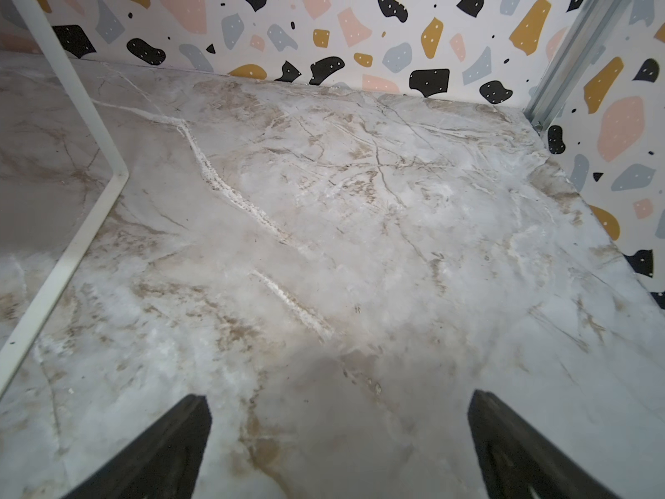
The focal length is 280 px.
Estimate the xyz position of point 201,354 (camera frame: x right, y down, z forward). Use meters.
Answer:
(-0.073, 0.055, 0.160)

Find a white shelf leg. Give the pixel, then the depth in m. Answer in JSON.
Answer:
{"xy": [77, 242], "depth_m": 0.197}

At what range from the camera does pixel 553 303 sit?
7.71 inches

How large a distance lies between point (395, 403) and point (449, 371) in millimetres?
39

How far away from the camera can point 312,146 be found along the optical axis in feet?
0.942

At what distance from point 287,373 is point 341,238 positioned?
0.099 metres

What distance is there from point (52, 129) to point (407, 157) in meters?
0.344

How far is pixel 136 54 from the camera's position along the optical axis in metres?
0.399

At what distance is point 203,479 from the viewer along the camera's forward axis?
12.9 cm

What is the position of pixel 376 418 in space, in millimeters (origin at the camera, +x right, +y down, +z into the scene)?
(24, 83, 147)

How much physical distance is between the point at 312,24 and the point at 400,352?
1.255 ft

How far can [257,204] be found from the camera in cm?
23.3

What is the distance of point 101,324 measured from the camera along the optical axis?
16.7cm

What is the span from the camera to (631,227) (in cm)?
28.5

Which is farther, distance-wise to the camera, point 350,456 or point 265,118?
point 265,118

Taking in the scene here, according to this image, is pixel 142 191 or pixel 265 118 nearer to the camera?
pixel 142 191

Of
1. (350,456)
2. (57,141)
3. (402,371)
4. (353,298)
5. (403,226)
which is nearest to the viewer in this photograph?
(350,456)

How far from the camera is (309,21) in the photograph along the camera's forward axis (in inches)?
13.98
